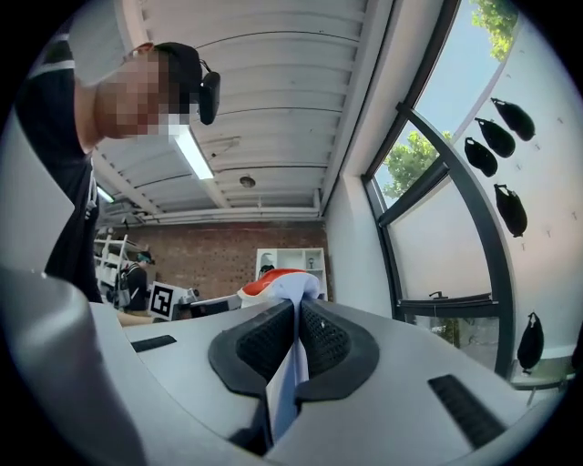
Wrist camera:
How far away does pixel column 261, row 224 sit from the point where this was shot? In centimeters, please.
About 255.0 centimeters from the camera.

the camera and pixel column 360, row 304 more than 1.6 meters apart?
Nope.

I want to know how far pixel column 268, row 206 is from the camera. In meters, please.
The depth is 2.621 meters.

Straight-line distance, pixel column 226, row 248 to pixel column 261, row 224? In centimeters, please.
About 79.4 centimeters apart.

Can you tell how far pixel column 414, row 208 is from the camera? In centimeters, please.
Close to 89.2 centimeters.

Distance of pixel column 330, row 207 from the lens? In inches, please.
Roughly 89.0 inches.

